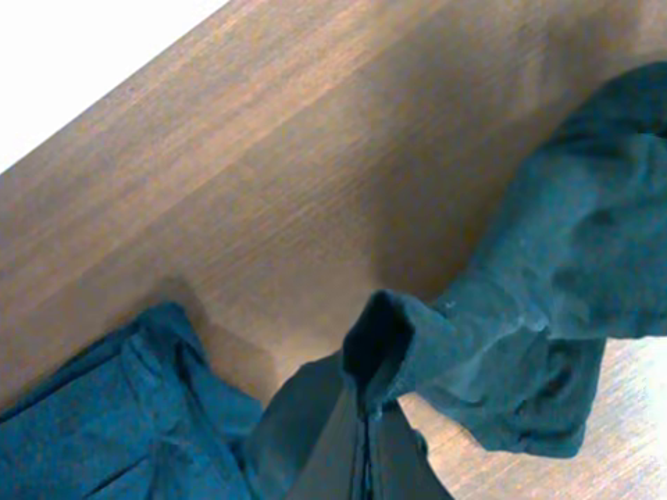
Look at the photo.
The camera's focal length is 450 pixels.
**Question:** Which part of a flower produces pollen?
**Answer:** The anther, part of the stamen

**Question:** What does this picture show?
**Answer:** A dark gripper reaches toward crumpled blue and teal fabric lying on a brown wood-grain surface.

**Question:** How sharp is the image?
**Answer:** Somewhat soft and blurry

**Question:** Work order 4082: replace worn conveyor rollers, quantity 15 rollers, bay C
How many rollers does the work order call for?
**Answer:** It calls for 15 rollers.

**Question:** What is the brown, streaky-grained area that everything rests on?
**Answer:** It is a wooden or wood-look surface.

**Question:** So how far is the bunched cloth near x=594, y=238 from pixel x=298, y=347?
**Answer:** 0.279 metres.

